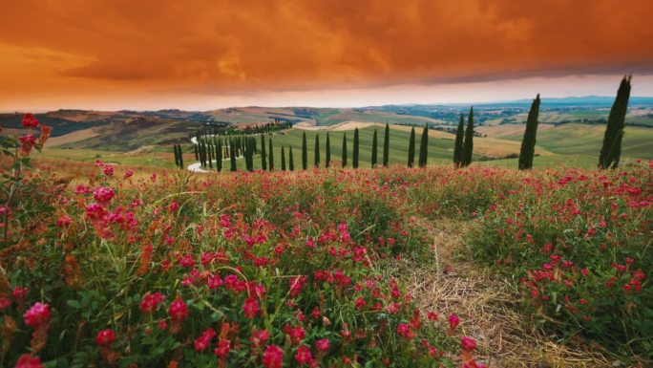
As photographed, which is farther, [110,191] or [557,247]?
[557,247]

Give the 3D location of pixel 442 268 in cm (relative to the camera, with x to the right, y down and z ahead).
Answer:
(162, 118, 426)

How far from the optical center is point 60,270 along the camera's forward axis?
6.52ft

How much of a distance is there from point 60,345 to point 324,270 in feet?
6.14

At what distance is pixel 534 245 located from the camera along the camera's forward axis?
13.1ft

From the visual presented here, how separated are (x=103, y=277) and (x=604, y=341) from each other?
3988mm

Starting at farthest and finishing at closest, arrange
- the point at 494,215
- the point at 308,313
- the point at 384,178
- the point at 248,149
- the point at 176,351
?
1. the point at 248,149
2. the point at 384,178
3. the point at 494,215
4. the point at 308,313
5. the point at 176,351

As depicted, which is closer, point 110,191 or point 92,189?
point 110,191

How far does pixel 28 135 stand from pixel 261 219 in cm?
214

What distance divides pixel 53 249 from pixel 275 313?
5.53ft

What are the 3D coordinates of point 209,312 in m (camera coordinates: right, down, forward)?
(-0.79, 0.87, 2.06)

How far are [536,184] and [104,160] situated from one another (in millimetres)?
68565

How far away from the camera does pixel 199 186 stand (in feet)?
20.5

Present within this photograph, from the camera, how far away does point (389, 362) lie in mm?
2119

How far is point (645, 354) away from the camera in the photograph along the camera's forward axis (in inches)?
96.7

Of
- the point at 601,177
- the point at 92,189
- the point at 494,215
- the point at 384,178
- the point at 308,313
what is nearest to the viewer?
the point at 308,313

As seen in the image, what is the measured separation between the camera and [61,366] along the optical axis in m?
1.45

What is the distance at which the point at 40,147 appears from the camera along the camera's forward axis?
7.93 ft

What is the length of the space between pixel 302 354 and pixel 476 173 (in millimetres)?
7599

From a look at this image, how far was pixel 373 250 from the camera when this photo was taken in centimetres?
423

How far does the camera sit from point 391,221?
500 centimetres

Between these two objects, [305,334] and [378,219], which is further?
[378,219]

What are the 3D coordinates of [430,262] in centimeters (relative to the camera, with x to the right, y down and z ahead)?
(149, 113, 438)
